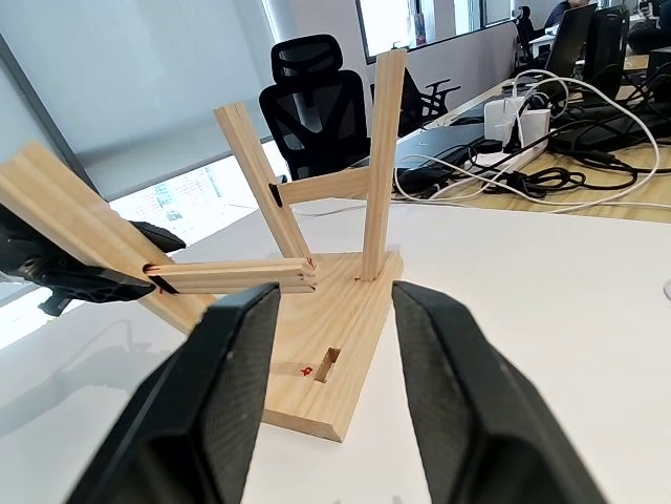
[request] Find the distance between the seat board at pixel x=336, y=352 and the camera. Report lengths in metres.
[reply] approx. 0.281 m
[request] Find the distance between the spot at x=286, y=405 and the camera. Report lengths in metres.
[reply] approx. 0.247 m
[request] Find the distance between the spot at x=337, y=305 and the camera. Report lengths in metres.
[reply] approx. 0.335 m
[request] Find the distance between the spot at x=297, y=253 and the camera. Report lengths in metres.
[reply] approx. 0.375 m
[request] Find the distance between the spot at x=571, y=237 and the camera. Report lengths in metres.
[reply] approx. 0.372 m
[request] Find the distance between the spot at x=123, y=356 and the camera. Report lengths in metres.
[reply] approx. 0.403 m
